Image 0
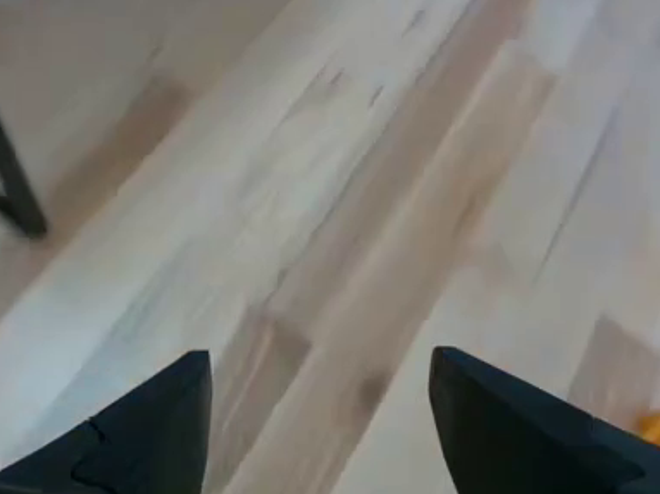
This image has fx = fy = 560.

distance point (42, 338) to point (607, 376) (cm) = 31
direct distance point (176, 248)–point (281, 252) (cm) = 6
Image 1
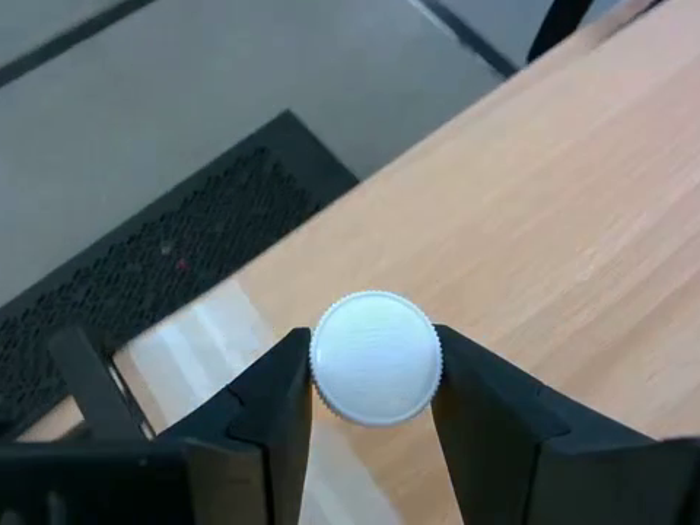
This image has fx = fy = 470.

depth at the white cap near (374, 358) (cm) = 9
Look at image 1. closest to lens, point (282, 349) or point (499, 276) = point (282, 349)
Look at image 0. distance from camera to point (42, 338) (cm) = 25
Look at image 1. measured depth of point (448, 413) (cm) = 9
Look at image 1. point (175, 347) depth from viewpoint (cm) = 15
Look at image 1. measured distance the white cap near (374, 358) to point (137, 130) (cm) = 144
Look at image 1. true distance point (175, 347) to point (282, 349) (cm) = 8
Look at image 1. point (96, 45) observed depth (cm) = 144
